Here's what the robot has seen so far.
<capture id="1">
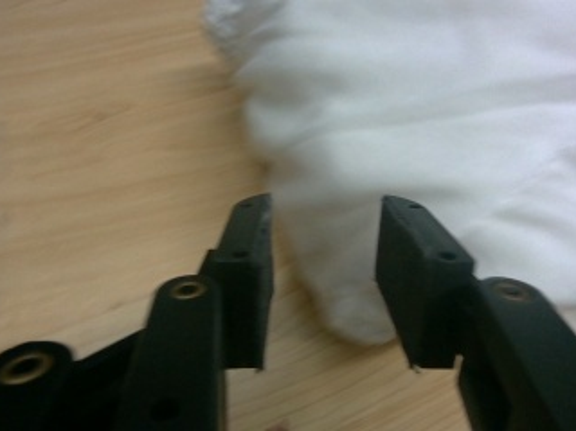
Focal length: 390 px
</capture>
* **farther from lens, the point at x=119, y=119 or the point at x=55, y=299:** point at x=119, y=119
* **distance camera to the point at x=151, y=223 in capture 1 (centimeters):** 21.8
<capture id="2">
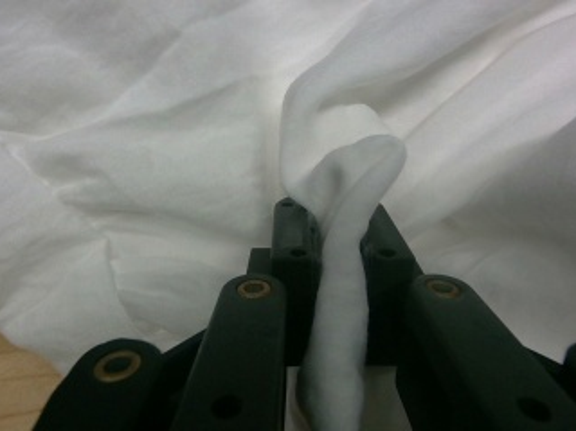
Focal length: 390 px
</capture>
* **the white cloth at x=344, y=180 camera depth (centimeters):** 11.9
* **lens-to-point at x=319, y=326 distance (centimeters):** 8.0
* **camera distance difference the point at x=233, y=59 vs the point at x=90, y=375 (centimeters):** 8.3
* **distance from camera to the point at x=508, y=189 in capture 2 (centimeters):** 12.2
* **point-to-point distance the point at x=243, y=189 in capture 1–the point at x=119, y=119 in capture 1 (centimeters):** 10.5
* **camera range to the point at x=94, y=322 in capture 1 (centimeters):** 18.6
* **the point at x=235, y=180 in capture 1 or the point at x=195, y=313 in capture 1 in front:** point at x=195, y=313 in capture 1
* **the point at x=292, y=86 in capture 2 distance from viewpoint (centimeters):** 13.6
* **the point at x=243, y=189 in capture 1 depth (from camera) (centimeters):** 23.4
